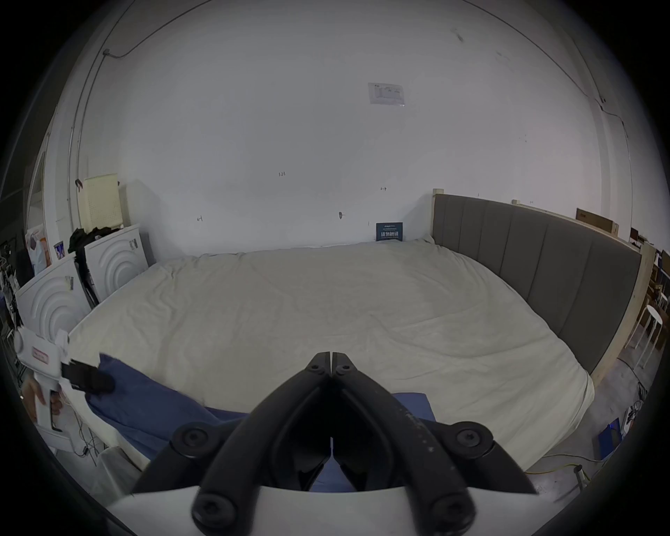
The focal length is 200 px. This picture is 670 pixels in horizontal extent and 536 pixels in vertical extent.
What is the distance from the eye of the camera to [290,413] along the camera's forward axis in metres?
0.06

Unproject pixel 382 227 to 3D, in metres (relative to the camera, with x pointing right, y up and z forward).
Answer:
(0.298, 0.259, 1.218)

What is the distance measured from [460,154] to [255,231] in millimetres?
1484

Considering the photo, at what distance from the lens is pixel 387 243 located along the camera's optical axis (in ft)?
3.73

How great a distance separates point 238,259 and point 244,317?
23.57 inches

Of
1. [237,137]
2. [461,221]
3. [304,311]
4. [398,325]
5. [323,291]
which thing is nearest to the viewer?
[398,325]

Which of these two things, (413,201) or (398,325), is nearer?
(398,325)

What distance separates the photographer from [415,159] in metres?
1.05

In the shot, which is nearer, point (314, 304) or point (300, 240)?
point (314, 304)

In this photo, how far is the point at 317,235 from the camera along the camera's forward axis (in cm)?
122.5

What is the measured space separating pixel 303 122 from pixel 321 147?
0.20m

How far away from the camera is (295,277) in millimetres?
779

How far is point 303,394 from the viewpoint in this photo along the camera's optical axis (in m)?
0.07

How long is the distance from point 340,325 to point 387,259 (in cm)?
49.8

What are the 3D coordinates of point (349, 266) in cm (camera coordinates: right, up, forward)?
(6.3, 0.8, 84.7)

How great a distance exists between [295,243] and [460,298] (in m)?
0.99

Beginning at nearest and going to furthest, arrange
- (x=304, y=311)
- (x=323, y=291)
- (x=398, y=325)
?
(x=398, y=325), (x=304, y=311), (x=323, y=291)

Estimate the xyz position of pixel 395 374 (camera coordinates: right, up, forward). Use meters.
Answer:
(0.119, -0.209, 0.343)

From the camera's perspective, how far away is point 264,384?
336 mm

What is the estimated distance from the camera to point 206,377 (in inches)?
13.06

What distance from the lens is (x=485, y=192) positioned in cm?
112.0

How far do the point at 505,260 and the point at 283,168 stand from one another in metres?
1.19
